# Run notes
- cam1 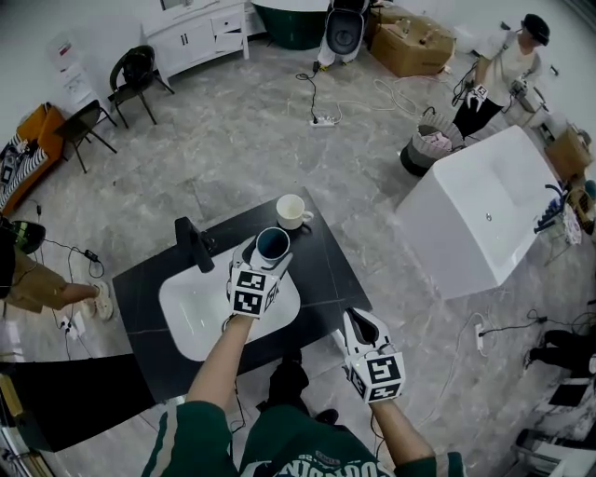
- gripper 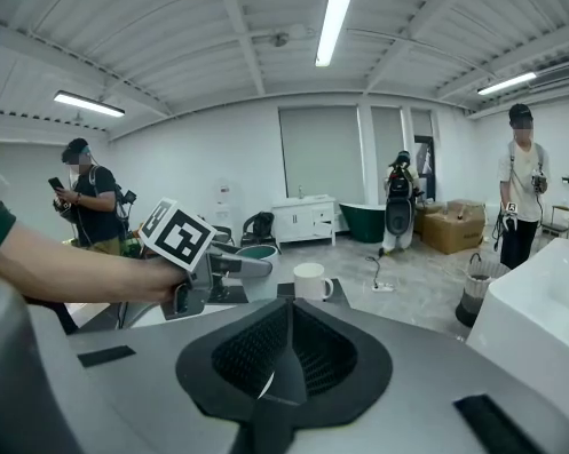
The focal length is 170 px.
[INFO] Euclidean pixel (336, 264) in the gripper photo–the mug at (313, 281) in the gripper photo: 188 centimetres.
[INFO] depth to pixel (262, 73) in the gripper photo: 213 centimetres.
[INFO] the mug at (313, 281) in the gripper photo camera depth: 45 centimetres.
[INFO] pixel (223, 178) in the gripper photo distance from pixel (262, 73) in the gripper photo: 189 centimetres.
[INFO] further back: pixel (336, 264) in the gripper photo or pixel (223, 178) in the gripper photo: Pixel (223, 178) in the gripper photo.
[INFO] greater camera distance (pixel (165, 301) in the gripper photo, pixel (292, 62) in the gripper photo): Pixel (292, 62) in the gripper photo.
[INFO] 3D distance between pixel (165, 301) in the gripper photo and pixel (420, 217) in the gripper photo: 343 centimetres.
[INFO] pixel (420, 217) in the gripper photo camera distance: 252 centimetres.
